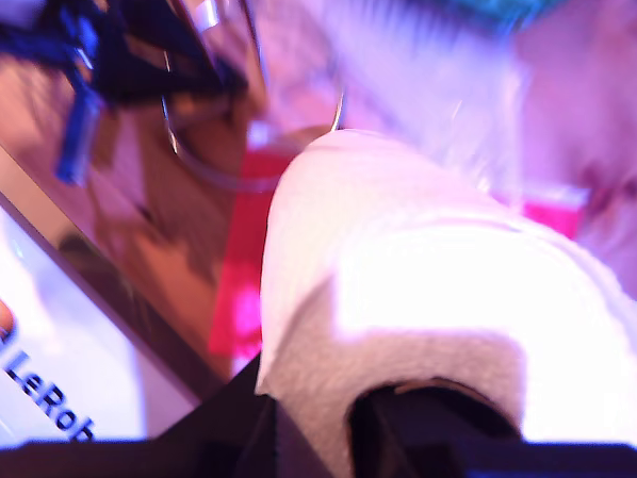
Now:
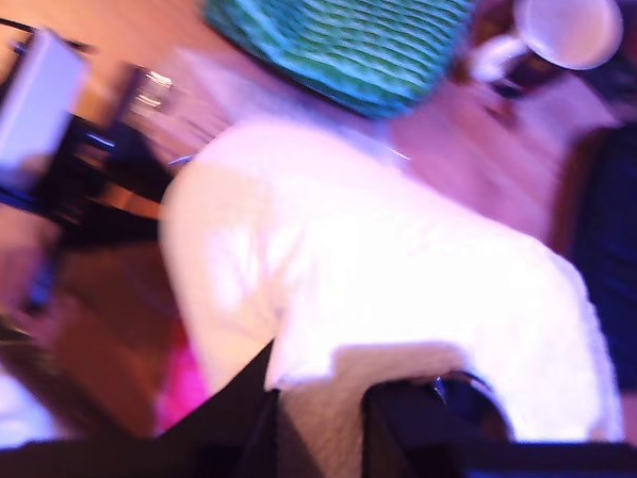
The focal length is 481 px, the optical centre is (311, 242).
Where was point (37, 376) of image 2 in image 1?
[117, 302]
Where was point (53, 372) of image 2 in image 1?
[133, 299]
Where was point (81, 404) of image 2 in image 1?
[159, 333]
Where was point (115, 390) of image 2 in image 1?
[193, 322]
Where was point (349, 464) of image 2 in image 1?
moved
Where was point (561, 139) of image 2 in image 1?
out of view
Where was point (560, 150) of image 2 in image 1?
out of view
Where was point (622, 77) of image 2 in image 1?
out of view
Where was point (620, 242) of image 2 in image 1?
out of view
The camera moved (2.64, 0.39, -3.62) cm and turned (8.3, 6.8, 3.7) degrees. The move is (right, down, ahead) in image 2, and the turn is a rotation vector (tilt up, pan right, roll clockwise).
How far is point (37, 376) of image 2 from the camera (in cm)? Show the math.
In image 1: (117, 302)
Lens distortion: small
With the camera's turn undone = (117, 302) rotated by (-8.3, -6.8, -3.7) degrees = (46, 396)
Parallax in y = 396 - 376 = 20 px
Pixels from centre = 396 - 242 = 154 px
Depth = (focal length × move down - pixels from centre × move ahead) / parallax = (481 × 0.39 - 154 × (-3.62)) / 20 = (187.59 - (-557.48)) / 20 = 745.07 / 20 = 37.3 cm
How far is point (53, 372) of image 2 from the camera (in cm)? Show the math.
In image 1: (133, 299)
Lens distortion: small
With the camera's turn undone = (133, 299) rotated by (-8.3, -6.8, -3.7) degrees = (65, 391)
Parallax in y = 391 - 372 = 19 px
Pixels from centre = 391 - 242 = 149 px
Depth = (focal length × move down - pixels from centre × move ahead) / parallax = (481 × 0.39 - 149 × (-3.62)) / 19 = (187.59 - (-539.38)) / 19 = 726.97 / 19 = 38.3 cm
